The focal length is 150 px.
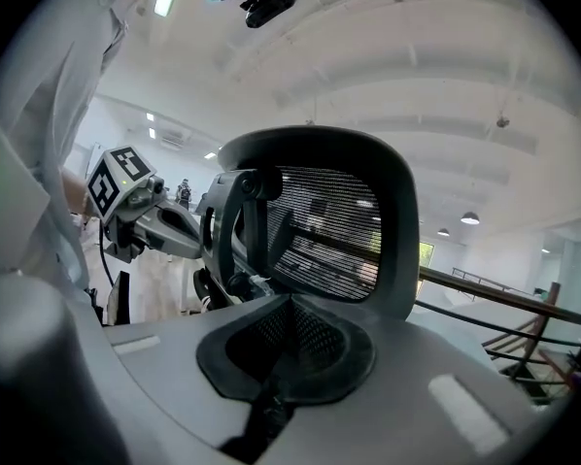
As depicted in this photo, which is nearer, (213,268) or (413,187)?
(413,187)

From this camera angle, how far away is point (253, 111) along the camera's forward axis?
112.42 inches

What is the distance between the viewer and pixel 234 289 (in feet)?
0.438

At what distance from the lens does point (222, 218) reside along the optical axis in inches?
4.58

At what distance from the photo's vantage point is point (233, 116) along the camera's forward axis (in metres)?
2.985

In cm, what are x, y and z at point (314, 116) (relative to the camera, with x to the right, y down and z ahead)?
(56.3, -271.9, 283.2)

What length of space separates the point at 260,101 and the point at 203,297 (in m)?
3.807

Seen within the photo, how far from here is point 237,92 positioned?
2315 mm

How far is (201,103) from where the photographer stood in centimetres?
250.5

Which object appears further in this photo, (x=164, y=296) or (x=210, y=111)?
(x=210, y=111)

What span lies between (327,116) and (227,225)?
3.859 metres

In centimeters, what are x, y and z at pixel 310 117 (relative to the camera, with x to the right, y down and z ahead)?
(47.9, -272.0, 290.7)

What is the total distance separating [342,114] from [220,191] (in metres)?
3.762

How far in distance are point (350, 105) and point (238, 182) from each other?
142.77 inches

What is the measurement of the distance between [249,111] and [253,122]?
377mm

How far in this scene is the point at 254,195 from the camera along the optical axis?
0.431 feet

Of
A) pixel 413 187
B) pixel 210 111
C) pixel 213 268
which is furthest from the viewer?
pixel 210 111

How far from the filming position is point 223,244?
4.78 inches

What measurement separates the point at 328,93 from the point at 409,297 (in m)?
3.560

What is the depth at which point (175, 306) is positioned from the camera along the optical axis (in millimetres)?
1217

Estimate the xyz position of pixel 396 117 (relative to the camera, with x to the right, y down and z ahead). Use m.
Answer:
(2.247, -2.377, 2.160)

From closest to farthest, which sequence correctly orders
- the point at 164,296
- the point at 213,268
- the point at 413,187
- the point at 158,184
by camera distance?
the point at 413,187 < the point at 213,268 < the point at 158,184 < the point at 164,296

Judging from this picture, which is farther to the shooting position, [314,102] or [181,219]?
[314,102]
